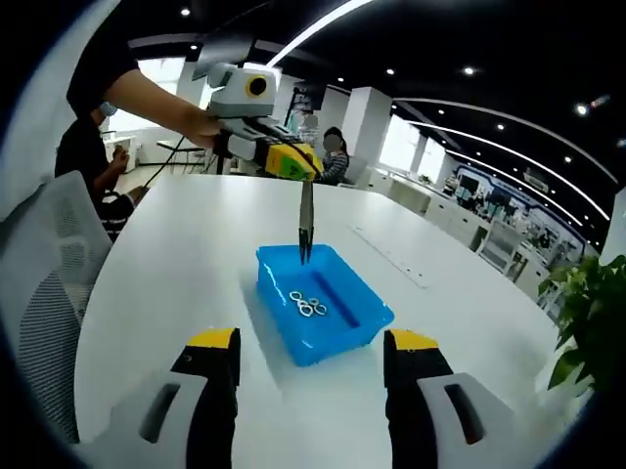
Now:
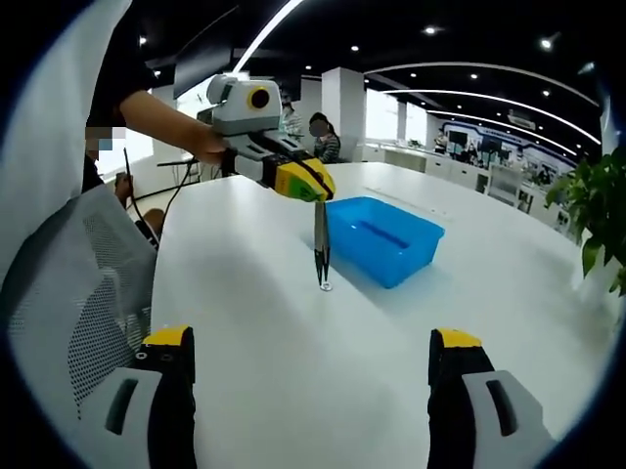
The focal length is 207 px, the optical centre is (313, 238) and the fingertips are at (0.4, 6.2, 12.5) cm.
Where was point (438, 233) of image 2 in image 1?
[387, 317]
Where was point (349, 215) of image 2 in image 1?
[295, 266]
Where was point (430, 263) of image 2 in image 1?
[367, 345]
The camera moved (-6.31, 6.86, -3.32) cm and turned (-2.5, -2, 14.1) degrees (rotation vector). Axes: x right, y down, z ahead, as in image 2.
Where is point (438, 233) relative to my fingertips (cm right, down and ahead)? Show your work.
Match in image 1: (387, 317)
Lens distortion: too large to triangulate
Depth ≈ 24.6 cm
Right of the camera ≈ 17.1 cm
Down from the camera ≈ -0.7 cm
Offset = (right, down, depth) - fingertips = (17.1, -0.7, 24.6) - (0.4, 6.2, 12.5) = (16.7, -6.9, 12.1) cm
Would the fingertips close on that exact spot? no
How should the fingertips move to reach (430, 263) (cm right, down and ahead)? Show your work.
Match in image 1: (367, 345)
Lens distortion: too large to triangulate
Depth ≈ 26.9 cm
Right of the camera ≈ 17.3 cm
Down from the camera ≈ 3.7 cm
Offset = (right, down, depth) - fingertips = (17.3, 3.7, 26.9) - (0.4, 6.2, 12.5) = (16.9, -2.5, 14.4) cm
Would the fingertips close on that exact spot? no
